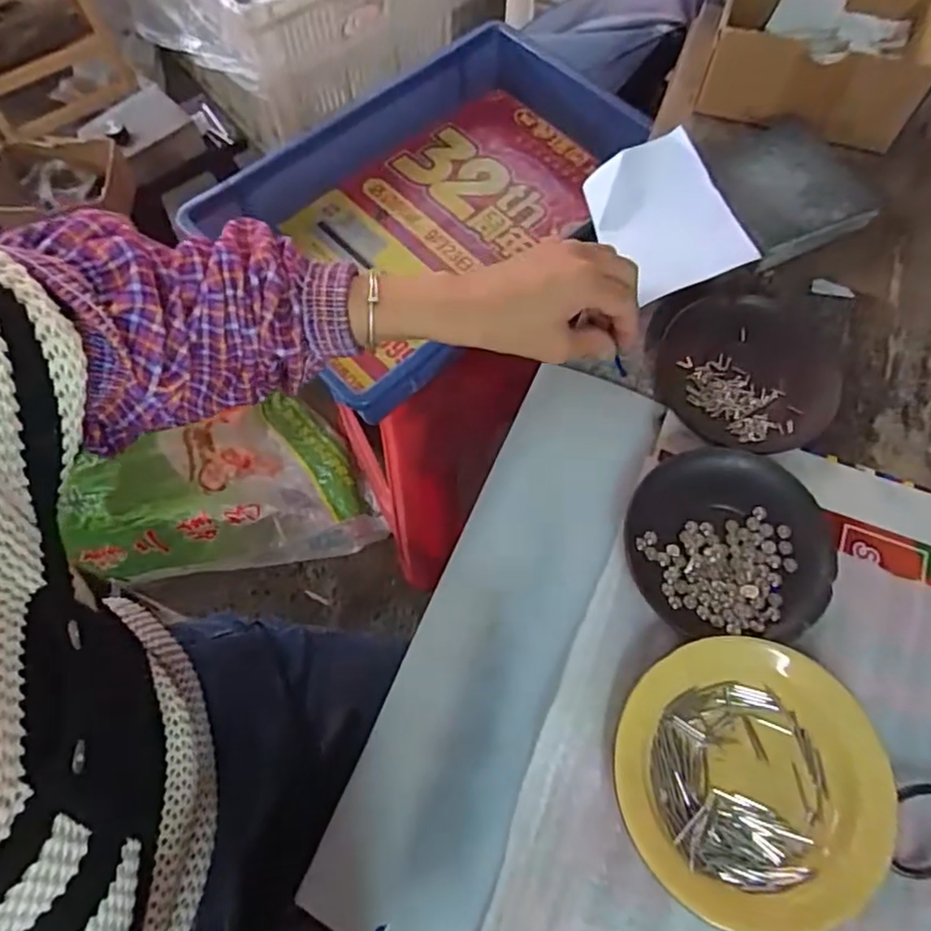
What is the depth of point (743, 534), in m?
0.371
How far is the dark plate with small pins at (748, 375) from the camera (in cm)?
43.1
